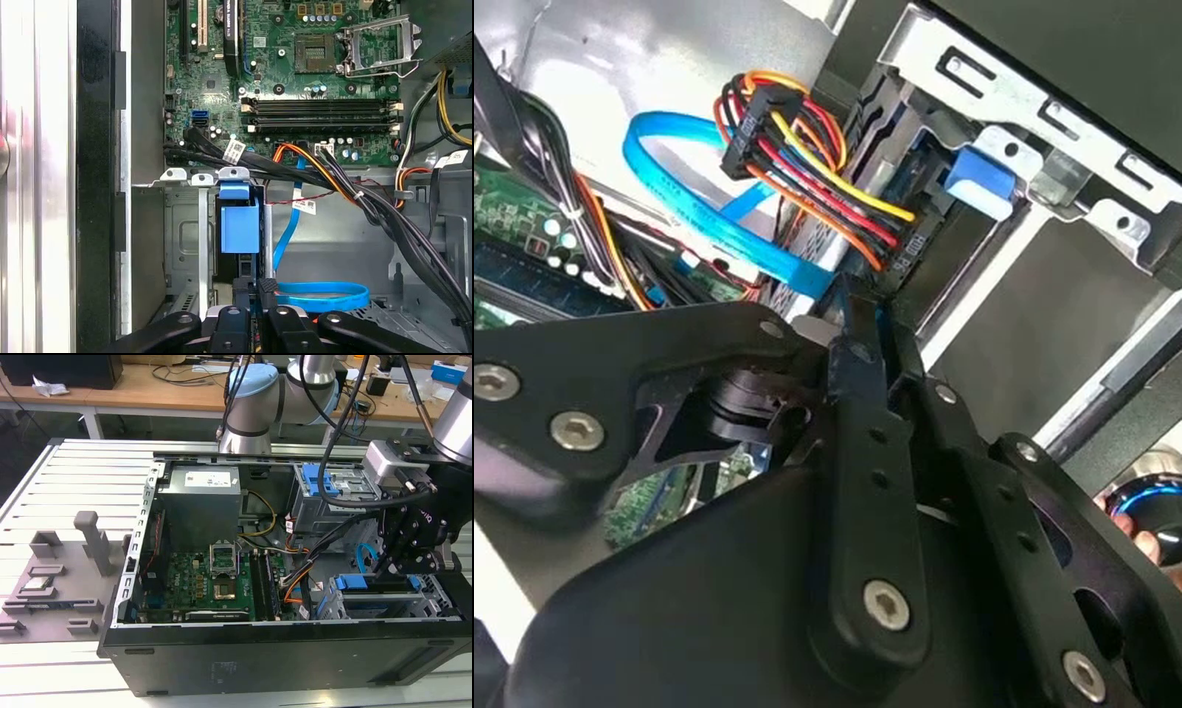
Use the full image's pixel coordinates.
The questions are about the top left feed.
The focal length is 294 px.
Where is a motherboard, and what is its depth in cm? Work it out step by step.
Location: (295, 66)
Endpoints: (166, 83), (398, 83)
Size in pixels = 398 - 166 = 232 px
True size ~ 24.2 cm
Depth = focal length * true size / size in pixels = 294 * 24.2 / 232 = 30.7 cm
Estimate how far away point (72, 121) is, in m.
0.33
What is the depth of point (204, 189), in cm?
16.8
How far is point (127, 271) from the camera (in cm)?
15.6
